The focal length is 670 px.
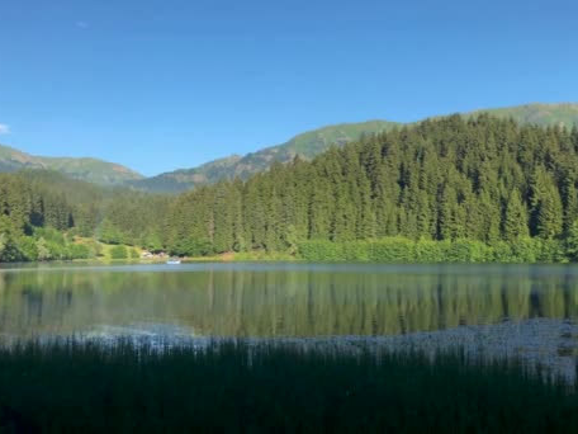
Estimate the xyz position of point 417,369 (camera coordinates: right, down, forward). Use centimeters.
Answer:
(307, 365, 1604)

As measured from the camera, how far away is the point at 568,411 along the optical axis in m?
12.2

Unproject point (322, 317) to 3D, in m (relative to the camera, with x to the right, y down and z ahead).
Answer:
(1.80, 5.42, 35.98)

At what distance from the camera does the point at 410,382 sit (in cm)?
1424

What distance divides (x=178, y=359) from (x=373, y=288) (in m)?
39.5

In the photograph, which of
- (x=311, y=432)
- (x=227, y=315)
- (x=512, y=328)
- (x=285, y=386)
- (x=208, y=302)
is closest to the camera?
(x=311, y=432)

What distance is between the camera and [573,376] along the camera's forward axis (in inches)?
724

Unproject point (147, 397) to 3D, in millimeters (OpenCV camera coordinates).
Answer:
(-2748, 3512, 12945)

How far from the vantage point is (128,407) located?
12.2m

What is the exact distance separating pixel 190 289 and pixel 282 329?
1103 inches

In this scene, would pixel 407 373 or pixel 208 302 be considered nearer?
pixel 407 373

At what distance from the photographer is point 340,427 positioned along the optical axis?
11.3 m

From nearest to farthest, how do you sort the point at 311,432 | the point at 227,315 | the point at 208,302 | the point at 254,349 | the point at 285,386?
1. the point at 311,432
2. the point at 285,386
3. the point at 254,349
4. the point at 227,315
5. the point at 208,302

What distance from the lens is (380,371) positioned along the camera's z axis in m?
15.9

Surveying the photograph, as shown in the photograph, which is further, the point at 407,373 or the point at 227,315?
the point at 227,315

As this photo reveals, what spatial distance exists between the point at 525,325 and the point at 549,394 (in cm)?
1953

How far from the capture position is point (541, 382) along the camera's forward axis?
14830mm

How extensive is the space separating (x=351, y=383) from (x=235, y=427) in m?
3.92

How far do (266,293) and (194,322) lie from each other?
1811cm

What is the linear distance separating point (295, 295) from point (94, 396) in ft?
124

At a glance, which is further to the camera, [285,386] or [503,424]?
[285,386]

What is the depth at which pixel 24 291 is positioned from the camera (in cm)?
5586

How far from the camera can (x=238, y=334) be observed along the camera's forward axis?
99.0ft
